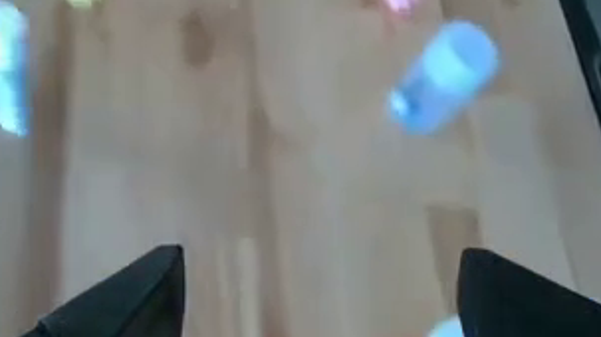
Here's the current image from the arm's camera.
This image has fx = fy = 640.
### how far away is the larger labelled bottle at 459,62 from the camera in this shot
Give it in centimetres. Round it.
approximately 31 cm

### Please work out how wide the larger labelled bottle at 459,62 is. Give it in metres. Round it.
approximately 0.03 m

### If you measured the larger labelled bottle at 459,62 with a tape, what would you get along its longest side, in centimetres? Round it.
approximately 7 cm

